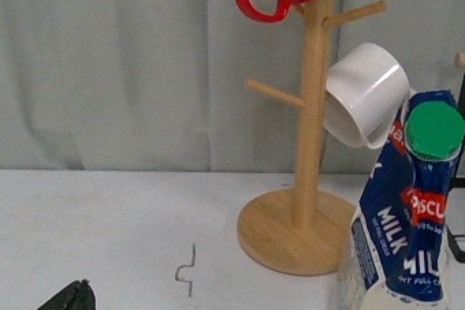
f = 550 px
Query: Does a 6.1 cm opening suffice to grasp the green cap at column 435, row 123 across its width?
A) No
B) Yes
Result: B) Yes
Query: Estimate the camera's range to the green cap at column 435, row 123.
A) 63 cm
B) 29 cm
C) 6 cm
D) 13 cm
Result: B) 29 cm
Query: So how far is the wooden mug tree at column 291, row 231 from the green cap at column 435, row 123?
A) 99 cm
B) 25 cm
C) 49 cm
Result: B) 25 cm
